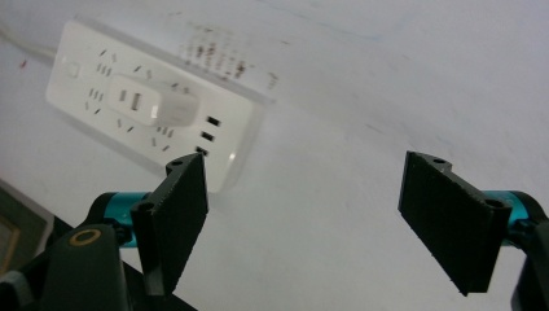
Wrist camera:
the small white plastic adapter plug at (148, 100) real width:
3.3 cm.
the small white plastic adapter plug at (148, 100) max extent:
7.0 cm.
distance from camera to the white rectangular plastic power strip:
22.5 cm.
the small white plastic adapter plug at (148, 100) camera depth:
21.9 cm.
